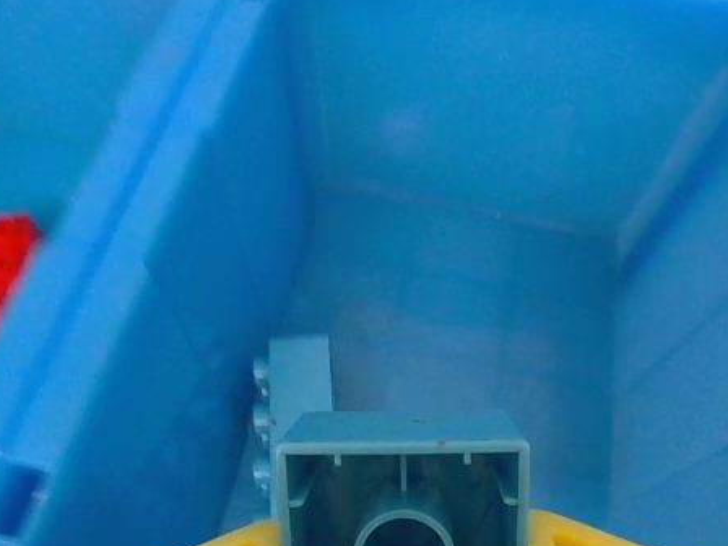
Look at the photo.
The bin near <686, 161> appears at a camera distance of 20.5 cm.
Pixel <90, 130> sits 26.9 cm from the camera.
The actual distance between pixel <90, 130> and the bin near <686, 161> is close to 22.9 cm.
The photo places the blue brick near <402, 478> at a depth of 7.9 cm.
